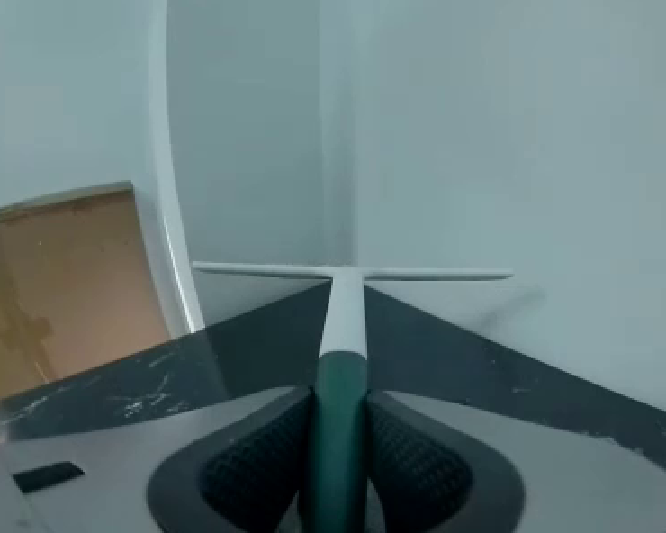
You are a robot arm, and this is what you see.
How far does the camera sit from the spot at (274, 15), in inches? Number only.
9.9
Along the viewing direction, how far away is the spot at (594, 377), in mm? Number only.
155
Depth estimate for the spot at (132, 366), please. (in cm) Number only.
21.2
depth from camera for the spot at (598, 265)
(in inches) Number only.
5.6
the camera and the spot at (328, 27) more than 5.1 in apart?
yes
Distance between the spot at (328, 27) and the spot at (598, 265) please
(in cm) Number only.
36.1
